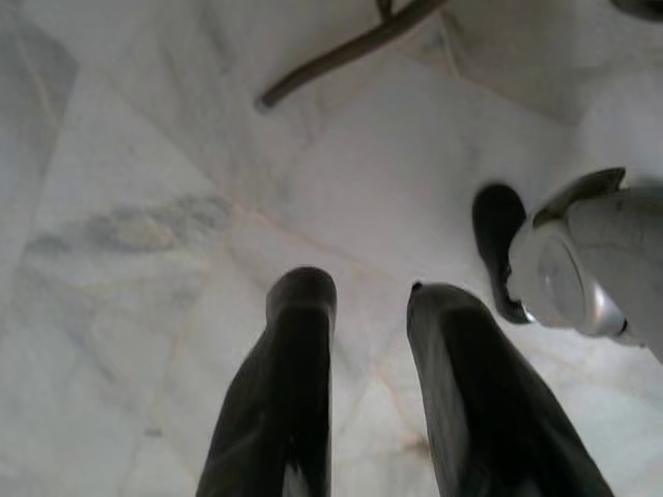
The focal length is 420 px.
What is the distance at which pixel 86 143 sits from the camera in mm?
685

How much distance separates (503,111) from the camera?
1.892 ft

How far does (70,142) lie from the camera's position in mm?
690

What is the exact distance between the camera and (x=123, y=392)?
737 mm

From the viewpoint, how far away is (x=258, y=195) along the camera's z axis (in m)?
0.65

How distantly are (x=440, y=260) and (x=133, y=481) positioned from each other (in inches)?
26.83

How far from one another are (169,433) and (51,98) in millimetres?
597

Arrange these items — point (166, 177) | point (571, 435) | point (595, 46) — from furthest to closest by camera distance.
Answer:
point (166, 177) > point (595, 46) > point (571, 435)

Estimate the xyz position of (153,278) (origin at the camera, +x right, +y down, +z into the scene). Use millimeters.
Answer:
(-301, 50, 693)

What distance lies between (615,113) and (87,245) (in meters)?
0.82

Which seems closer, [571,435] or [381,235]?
[571,435]

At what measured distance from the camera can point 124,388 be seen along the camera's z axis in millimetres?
735

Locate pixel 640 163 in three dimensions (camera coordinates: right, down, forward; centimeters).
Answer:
(40.2, -11.2, 55.6)

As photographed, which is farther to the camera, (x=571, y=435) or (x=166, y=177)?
(x=166, y=177)

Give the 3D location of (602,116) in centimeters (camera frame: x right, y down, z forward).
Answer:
(35.2, -17.4, 55.7)

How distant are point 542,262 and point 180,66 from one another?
0.59 m

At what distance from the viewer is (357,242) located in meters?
0.63

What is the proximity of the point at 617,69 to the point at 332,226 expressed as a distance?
432mm

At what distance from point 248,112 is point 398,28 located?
0.918ft

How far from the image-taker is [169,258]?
0.68m

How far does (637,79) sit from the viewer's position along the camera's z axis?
545 mm

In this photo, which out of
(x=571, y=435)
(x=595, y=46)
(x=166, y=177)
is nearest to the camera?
(x=571, y=435)
